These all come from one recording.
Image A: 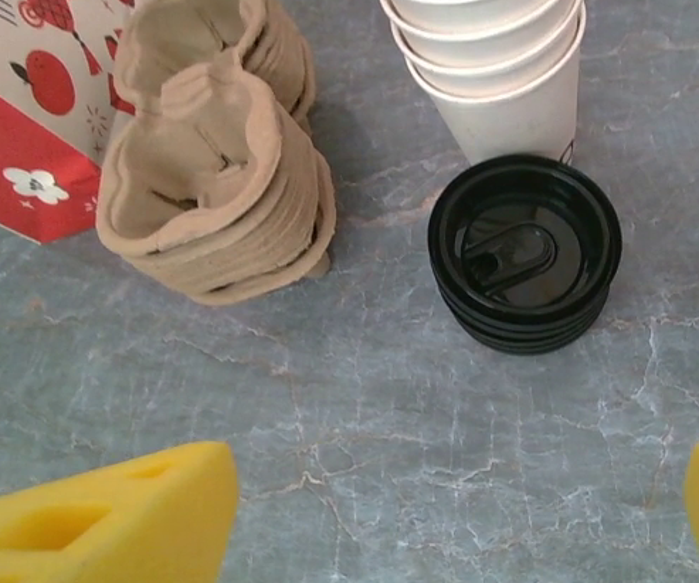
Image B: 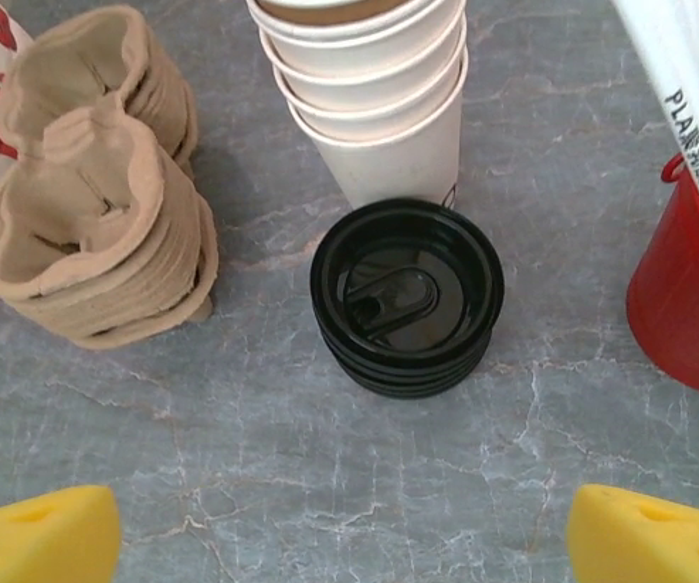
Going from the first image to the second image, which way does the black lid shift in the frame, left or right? Left.
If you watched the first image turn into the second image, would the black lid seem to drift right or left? Left.
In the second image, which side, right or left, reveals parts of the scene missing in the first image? Right.
